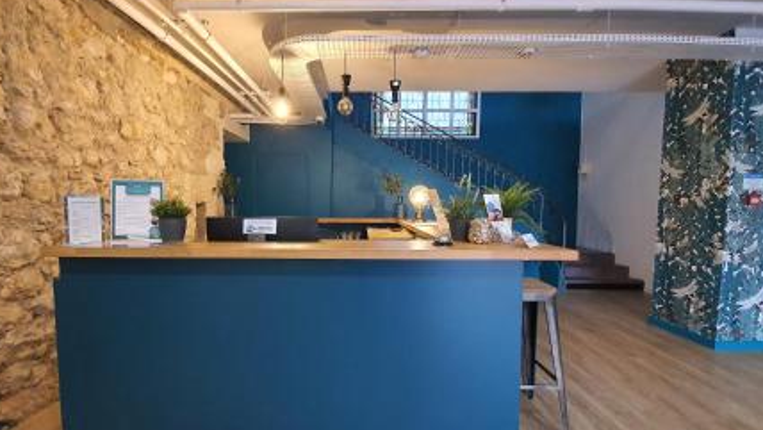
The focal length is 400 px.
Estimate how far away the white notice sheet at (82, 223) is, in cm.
189.9
